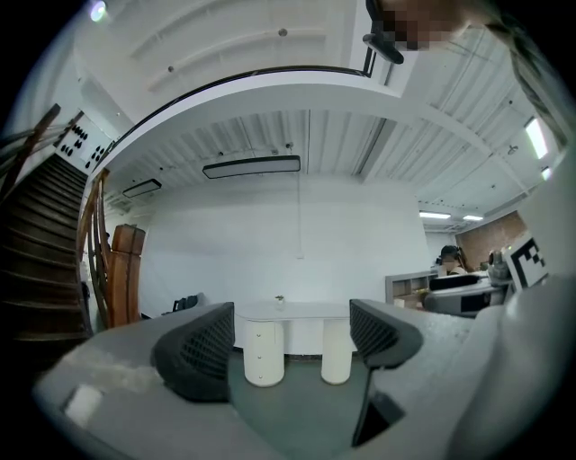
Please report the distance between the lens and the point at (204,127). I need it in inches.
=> 44.0 inches
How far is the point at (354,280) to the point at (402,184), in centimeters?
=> 181.6 centimeters
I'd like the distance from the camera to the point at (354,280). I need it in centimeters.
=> 147.8 centimeters
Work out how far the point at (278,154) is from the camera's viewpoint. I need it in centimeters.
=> 159.1 centimeters
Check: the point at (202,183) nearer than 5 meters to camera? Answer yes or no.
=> Yes
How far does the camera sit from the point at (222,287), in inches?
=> 61.8 inches
